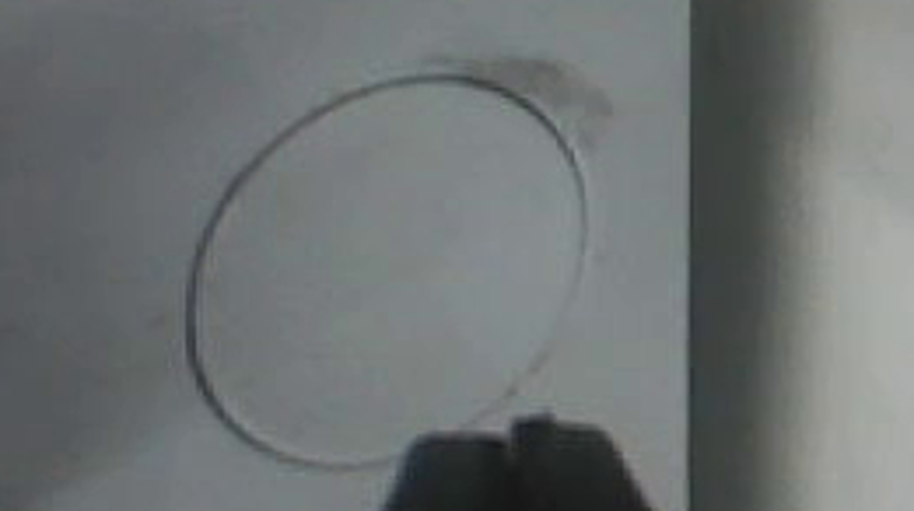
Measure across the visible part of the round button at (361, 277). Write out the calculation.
Actual span ≈ 3.4 cm
Opposite edges: (192, 339), (587, 197)
Apparent span = √((587 − 192)² + (339 − 197)²) = 420 px
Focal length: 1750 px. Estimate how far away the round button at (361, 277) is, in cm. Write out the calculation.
Distance = focal length × actual span ÷ apparent span = 1750 × 3.4 ÷ 420 = 14.2 cm
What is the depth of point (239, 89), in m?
0.126
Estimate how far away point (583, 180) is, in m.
0.143
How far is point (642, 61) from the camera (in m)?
0.142
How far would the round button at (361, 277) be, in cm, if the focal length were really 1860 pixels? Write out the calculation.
Distance = focal length × actual span ÷ apparent span = 1860 × 3.4 ÷ 420 = 15.1 cm
